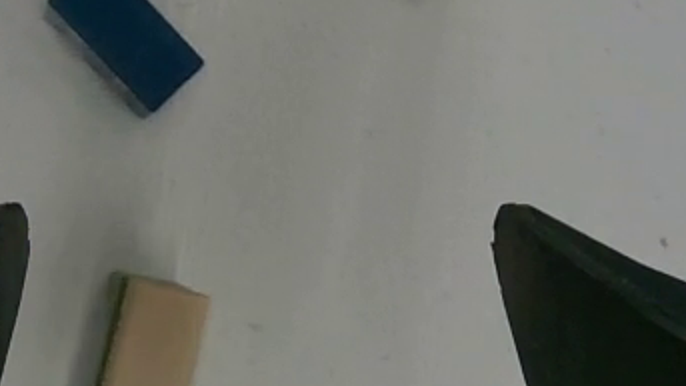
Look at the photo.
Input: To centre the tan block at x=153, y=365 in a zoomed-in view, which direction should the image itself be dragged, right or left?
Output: Right.
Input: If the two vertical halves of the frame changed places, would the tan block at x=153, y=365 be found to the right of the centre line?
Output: Yes.
